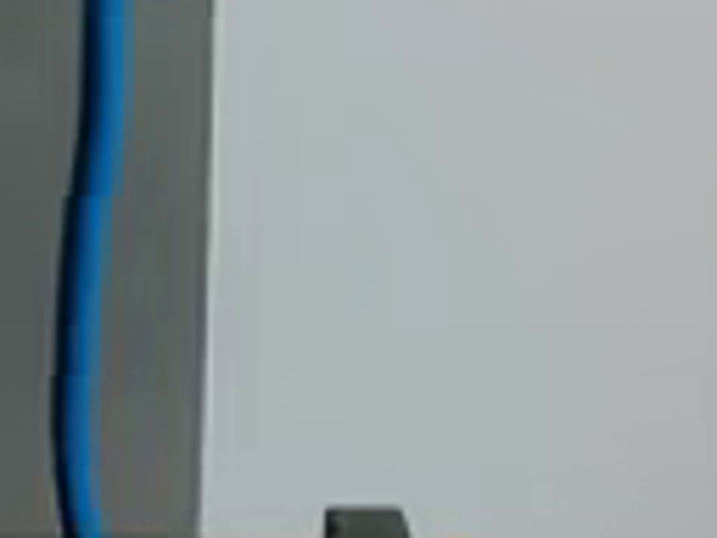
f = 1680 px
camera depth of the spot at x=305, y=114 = 101.8 cm
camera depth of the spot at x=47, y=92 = 24.8 cm
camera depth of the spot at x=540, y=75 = 105.0 cm
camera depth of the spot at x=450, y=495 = 120.7 cm
